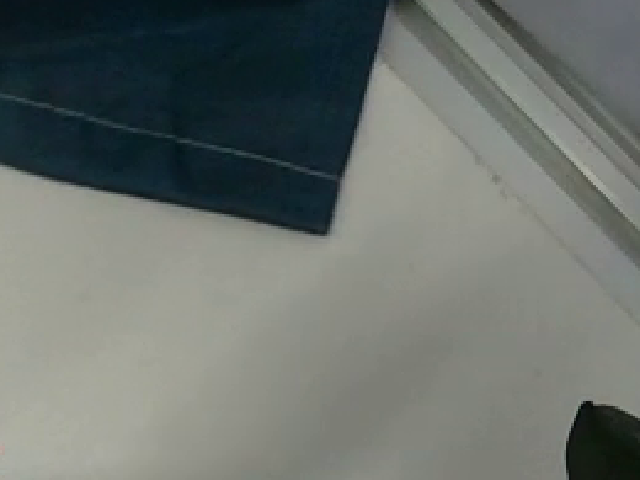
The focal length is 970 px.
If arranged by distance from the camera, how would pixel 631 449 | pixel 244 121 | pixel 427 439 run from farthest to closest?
pixel 244 121
pixel 427 439
pixel 631 449

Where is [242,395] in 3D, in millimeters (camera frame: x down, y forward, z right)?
(46, 283, -23)

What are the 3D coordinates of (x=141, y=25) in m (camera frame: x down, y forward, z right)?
(-0.067, 0.305, -0.056)

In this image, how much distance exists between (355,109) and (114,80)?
76mm

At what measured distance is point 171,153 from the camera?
300mm

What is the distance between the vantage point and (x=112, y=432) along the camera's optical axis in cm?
27.8

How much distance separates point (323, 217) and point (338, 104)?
0.038m

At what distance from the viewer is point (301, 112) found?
0.307 metres

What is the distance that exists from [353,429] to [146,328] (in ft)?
0.224

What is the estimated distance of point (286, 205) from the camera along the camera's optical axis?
0.977 ft

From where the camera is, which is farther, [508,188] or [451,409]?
[508,188]

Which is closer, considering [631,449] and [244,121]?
[631,449]

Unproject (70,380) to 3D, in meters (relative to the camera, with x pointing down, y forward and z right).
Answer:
(0.042, 0.282, -0.074)

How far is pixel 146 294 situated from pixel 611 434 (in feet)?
0.606

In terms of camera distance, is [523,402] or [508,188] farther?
[508,188]

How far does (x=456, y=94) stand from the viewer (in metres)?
0.317

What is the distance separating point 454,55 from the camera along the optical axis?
0.323 m

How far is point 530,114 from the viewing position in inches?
12.49

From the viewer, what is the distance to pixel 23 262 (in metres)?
0.291

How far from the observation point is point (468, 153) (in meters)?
0.309

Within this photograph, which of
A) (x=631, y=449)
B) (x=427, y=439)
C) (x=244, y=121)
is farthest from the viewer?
(x=244, y=121)

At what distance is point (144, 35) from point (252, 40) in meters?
0.034

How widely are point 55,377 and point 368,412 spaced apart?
0.304 feet
